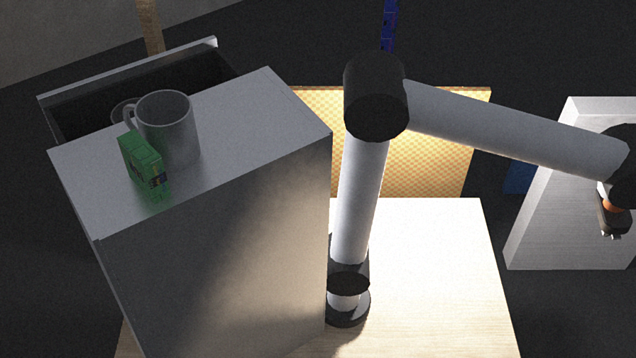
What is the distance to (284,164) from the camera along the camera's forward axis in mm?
922

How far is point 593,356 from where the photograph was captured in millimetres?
2242

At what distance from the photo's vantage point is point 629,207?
41.61 inches

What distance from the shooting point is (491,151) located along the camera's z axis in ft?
3.334

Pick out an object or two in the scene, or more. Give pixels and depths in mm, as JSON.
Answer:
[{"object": "box", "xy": [144, 165], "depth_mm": 778}, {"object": "mug", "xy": [170, 137], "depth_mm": 828}]

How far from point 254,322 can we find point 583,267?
1.819 m

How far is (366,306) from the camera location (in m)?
1.455

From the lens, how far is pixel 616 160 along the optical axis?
1.013 metres

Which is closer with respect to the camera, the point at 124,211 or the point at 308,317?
the point at 124,211

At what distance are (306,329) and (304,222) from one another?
413 mm

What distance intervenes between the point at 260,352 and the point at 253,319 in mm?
158

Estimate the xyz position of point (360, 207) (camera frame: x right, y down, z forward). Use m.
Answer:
(0.083, 0.057, 1.143)

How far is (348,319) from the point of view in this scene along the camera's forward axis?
4.692 feet

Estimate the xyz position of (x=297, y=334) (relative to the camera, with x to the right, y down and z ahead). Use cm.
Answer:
(-4.8, 36.5, 136.1)

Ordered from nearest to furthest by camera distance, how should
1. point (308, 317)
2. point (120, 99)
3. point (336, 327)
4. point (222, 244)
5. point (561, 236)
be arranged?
point (222, 244), point (120, 99), point (308, 317), point (336, 327), point (561, 236)

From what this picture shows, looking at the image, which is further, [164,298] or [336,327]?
[336,327]

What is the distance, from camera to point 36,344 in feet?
7.362

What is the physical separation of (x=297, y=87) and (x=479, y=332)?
826mm
